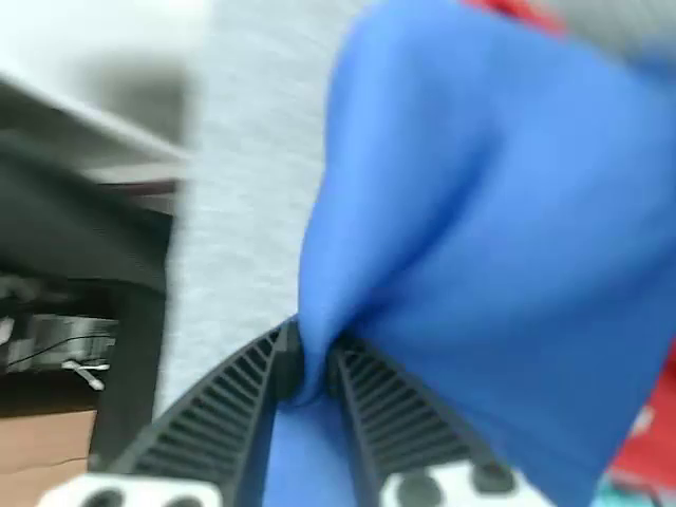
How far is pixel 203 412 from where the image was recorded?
0.309ft

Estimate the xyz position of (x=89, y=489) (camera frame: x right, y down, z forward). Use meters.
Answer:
(-0.035, 0.035, 0.071)

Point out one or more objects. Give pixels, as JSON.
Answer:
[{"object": "blue shirt", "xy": [486, 243]}]

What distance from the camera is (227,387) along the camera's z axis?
104 mm

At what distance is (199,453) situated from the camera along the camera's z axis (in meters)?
0.084

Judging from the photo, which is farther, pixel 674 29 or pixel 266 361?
pixel 674 29

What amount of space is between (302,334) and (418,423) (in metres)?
0.049

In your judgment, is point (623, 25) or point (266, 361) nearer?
point (266, 361)

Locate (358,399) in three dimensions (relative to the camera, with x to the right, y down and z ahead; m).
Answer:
(0.006, 0.031, 0.099)

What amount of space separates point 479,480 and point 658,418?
0.566ft

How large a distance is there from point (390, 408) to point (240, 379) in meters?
0.034

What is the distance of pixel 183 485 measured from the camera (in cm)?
7.4

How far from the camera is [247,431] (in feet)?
0.302

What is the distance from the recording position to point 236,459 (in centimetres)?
8.5

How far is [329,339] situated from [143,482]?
0.208 ft

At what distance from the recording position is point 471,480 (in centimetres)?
7.4

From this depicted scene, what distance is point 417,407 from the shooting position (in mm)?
96

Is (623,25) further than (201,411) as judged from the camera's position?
Yes
